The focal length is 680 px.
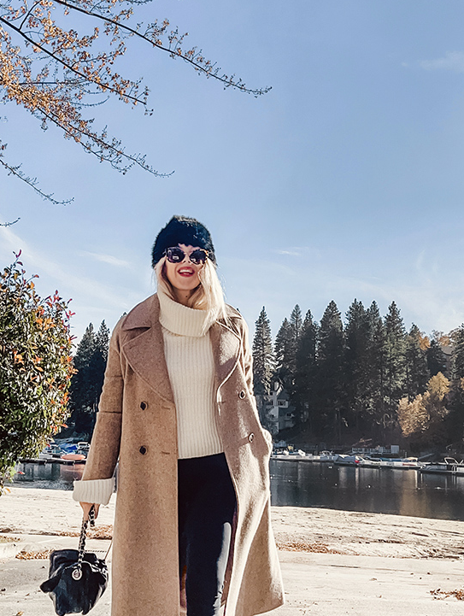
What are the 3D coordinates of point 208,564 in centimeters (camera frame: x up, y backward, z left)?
(-96, -248, 9)

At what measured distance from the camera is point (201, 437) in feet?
8.79

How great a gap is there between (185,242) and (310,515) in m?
19.1

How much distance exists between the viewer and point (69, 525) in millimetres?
12053

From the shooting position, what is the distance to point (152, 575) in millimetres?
2568

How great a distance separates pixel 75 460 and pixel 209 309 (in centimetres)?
6934

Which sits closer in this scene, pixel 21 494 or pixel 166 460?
pixel 166 460

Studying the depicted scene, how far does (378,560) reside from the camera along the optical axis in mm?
9758

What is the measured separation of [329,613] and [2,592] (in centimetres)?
263

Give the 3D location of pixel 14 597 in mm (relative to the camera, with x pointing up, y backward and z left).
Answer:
(-2231, -5155, 1671)

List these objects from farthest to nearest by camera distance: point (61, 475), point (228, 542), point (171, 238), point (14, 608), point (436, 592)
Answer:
point (61, 475), point (436, 592), point (14, 608), point (171, 238), point (228, 542)

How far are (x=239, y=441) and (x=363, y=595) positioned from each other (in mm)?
3796

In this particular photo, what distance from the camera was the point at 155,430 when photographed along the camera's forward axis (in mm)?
2651

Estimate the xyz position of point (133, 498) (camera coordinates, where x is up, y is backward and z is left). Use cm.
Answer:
(-74, -260, 38)

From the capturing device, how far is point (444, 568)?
889cm

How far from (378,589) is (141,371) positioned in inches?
178

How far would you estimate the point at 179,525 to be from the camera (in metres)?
2.63

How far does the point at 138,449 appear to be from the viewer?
2639mm

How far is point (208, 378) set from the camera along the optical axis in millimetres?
2788

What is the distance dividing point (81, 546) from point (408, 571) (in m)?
6.79

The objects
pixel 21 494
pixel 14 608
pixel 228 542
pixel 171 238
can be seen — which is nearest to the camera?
pixel 228 542

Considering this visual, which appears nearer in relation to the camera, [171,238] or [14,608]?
[171,238]
